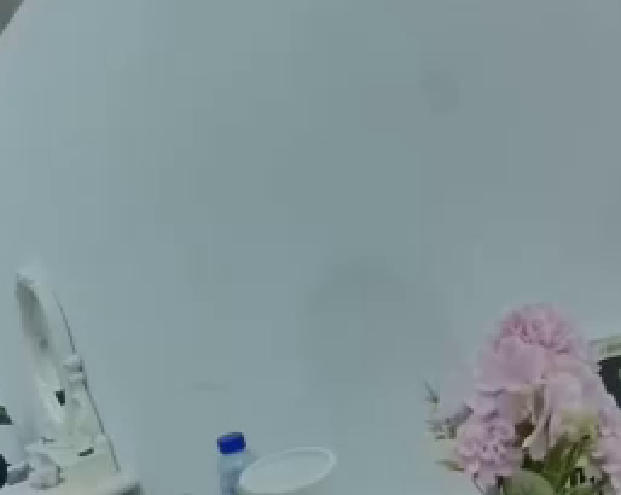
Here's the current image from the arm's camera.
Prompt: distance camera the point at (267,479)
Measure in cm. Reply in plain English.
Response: From the lens, the point at (267,479) is about 24.1 centimeters away.

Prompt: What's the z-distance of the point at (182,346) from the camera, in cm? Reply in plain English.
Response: The z-distance from the camera to the point at (182,346) is 70.9 centimeters.

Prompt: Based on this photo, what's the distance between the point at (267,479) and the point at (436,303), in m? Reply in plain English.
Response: As the crow flies, the point at (267,479) to the point at (436,303) is 0.300 meters.

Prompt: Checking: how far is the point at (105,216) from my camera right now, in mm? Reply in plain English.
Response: The camera is separated from the point at (105,216) by 857 millimeters.

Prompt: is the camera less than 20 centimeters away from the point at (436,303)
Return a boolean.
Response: False

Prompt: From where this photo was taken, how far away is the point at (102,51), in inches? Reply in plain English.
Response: Measured from the camera, the point at (102,51) is 33.0 inches away.

